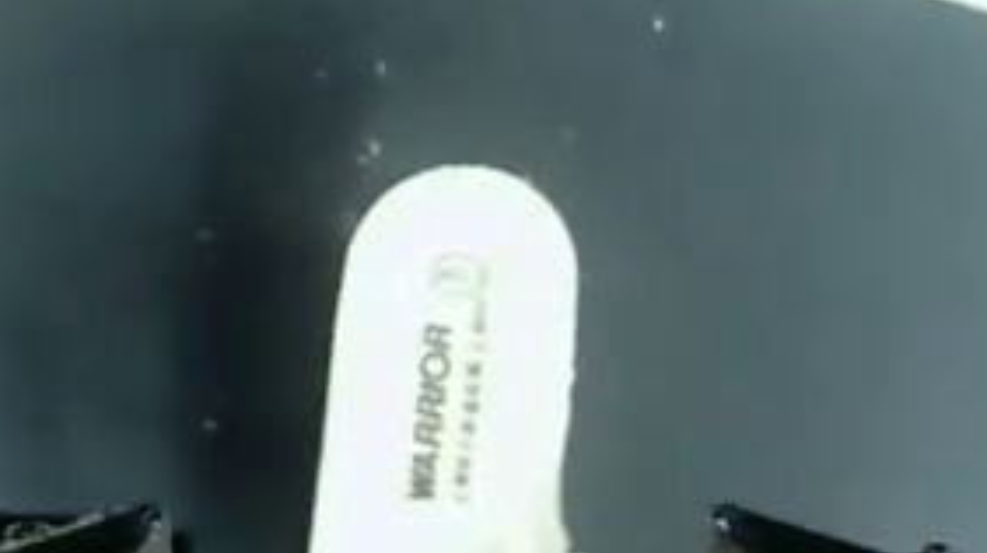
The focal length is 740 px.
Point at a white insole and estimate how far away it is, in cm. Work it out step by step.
Location: (456, 313)
Endpoints: (313, 521), (562, 524)
Size in pixels = √((562 - 313)² + (524 - 521)²) = 249 px
Real size ≈ 7.1 cm
Distance = focal length × real size / size in pixels = 740 × 7.1 / 249 = 21.1 cm
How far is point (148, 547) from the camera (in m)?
0.09
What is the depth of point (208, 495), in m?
0.38
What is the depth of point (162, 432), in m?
0.37
